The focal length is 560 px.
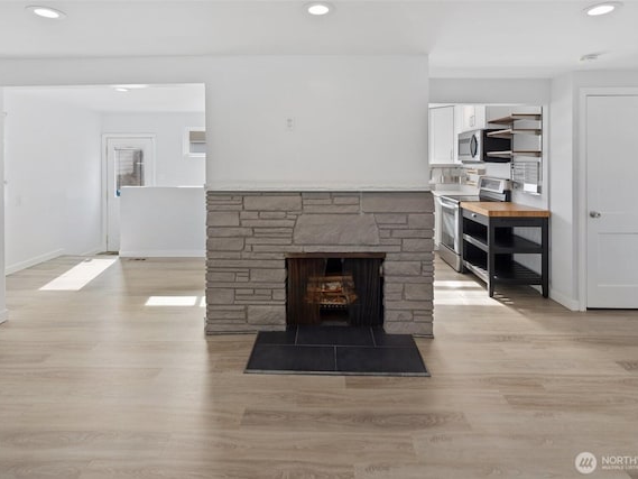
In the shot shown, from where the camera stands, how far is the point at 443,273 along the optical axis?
658 cm

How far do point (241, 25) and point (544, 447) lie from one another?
2.64m

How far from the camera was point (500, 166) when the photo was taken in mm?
6564

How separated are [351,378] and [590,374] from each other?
1.38m

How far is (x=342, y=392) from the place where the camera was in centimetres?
296

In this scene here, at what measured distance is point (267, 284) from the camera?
4.07 m

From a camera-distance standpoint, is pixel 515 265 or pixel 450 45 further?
pixel 515 265

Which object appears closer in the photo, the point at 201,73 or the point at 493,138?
the point at 201,73

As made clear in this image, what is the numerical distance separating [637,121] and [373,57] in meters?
2.35

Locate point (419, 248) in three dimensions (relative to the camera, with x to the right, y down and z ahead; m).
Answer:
(0.72, 0.06, 4.02)

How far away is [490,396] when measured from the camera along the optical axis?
9.51 feet

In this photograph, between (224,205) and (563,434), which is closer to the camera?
(563,434)

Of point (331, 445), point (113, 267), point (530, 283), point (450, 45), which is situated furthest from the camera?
point (113, 267)

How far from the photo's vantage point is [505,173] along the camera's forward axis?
6.44 meters

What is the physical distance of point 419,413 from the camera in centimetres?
269

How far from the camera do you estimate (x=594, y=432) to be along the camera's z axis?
2.49 m

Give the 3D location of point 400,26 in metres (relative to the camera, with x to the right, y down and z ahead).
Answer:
(0.47, -1.22, 3.21)

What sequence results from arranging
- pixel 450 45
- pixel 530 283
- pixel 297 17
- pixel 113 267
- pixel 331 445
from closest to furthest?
pixel 331 445, pixel 297 17, pixel 450 45, pixel 530 283, pixel 113 267

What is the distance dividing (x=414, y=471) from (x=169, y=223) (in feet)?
20.0

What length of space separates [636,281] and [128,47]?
4354 mm

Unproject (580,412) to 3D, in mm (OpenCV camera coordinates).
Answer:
(1256, 830, 2702)

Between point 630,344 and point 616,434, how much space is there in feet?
5.09

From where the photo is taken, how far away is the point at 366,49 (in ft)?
12.3
